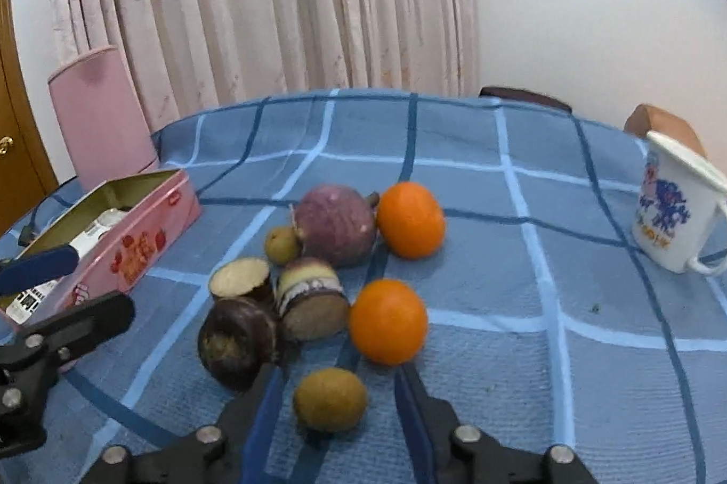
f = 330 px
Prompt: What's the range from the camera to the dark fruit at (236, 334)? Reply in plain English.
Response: Roughly 13.3cm.

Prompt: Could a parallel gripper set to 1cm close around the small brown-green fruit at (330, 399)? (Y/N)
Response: N

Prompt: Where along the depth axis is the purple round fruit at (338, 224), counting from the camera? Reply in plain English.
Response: The purple round fruit at (338, 224) sits about 17.3cm away.

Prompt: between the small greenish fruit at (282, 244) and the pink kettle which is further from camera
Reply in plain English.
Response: It's the pink kettle.

